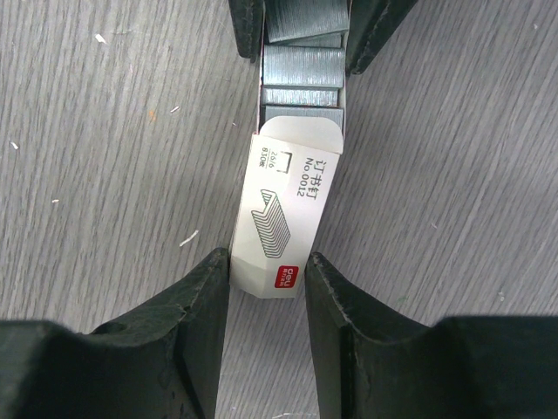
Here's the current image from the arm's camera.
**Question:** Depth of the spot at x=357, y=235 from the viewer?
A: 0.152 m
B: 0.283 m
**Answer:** A: 0.152 m

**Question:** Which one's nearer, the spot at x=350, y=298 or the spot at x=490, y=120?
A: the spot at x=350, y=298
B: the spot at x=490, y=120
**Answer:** A: the spot at x=350, y=298

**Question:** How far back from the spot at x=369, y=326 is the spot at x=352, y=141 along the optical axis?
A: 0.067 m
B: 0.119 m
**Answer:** A: 0.067 m

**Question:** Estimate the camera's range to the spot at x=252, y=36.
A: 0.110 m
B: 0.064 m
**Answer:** A: 0.110 m

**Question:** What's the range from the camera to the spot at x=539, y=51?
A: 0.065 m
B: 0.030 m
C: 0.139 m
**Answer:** C: 0.139 m

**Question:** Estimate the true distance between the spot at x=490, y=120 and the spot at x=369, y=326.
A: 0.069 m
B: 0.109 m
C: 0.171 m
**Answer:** B: 0.109 m

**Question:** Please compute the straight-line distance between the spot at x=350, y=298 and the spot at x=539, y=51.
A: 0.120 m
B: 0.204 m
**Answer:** A: 0.120 m

